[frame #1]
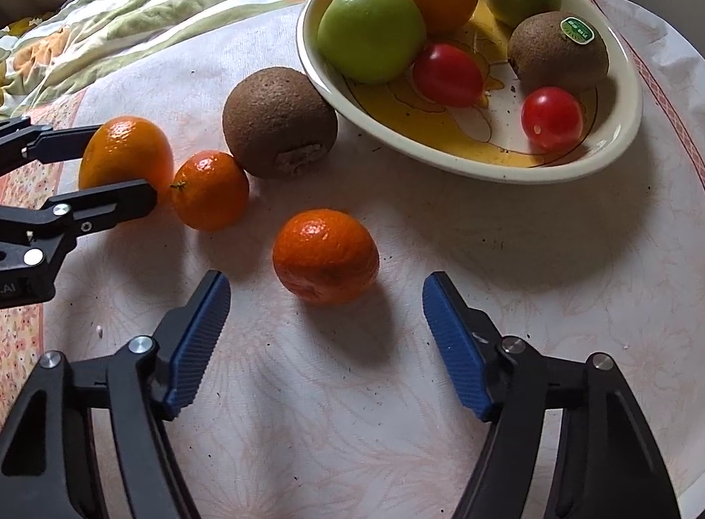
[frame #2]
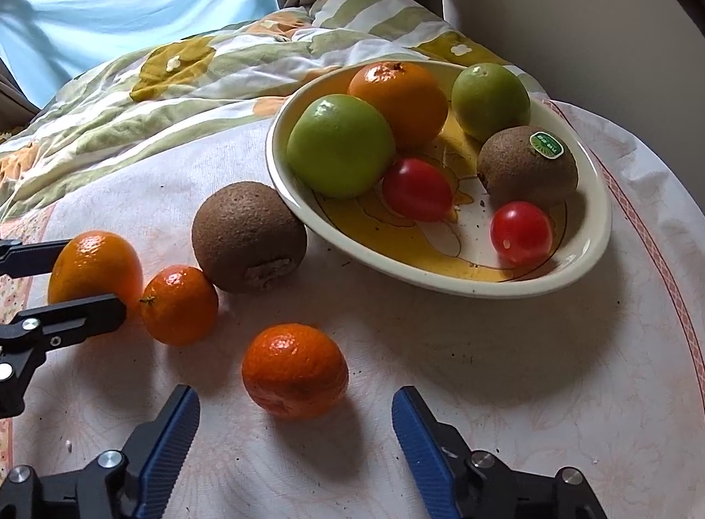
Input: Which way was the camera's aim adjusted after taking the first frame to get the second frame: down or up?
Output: up
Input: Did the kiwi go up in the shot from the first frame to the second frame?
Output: no
